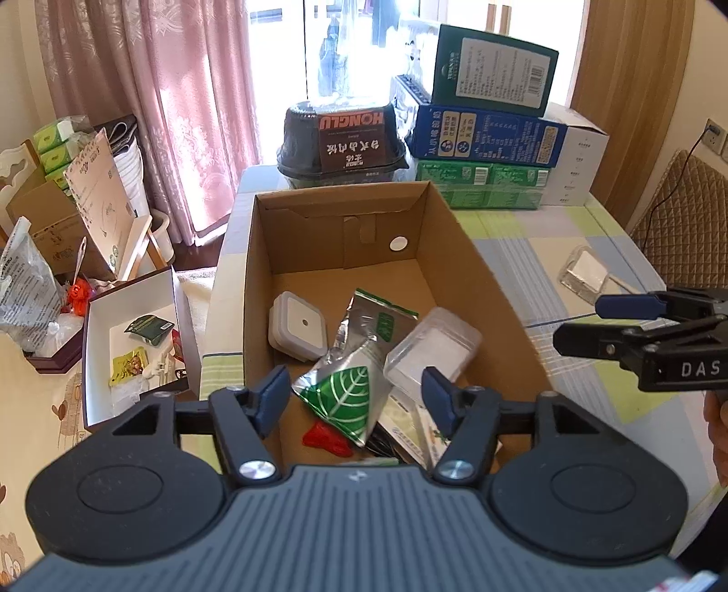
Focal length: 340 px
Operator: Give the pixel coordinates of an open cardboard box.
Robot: 460,273
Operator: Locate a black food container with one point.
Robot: 346,141
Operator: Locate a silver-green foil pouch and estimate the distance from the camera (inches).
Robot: 364,328, 13.3in
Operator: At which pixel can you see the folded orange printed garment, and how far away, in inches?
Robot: I can't find the folded orange printed garment in this picture.
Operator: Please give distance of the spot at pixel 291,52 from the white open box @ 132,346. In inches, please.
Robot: 54.2in
